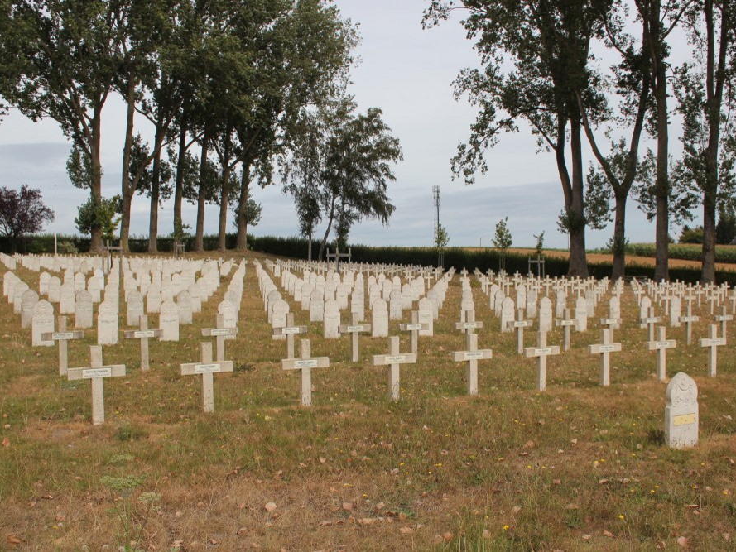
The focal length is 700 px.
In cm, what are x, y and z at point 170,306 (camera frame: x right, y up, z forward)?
(-346, -54, 1226)

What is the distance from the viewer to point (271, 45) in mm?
46463

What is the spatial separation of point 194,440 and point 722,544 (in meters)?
4.67

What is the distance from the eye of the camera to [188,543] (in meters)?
4.89

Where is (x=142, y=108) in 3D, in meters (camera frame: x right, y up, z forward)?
(-14.56, 10.87, 45.36)

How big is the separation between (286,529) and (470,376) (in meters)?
4.35

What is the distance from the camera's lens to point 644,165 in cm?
3202

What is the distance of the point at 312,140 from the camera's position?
178ft

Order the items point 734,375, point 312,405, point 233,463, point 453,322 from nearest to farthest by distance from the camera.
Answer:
point 233,463
point 312,405
point 734,375
point 453,322

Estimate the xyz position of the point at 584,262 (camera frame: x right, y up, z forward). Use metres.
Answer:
(10.88, 0.66, 34.61)

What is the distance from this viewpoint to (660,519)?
16.7 feet

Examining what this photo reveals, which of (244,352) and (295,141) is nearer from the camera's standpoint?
(244,352)

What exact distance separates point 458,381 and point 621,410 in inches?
93.3

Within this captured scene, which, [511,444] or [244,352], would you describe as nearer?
[511,444]

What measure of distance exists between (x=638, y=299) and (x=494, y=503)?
17837 millimetres

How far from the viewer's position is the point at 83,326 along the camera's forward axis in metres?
14.0

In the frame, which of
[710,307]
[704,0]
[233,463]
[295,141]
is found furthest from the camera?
[295,141]

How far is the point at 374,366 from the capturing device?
35.2 ft

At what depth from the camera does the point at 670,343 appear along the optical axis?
10216 mm

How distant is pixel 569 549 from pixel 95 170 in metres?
39.3

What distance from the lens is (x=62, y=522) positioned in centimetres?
514

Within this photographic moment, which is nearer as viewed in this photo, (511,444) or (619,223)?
(511,444)

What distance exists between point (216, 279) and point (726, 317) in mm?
15659
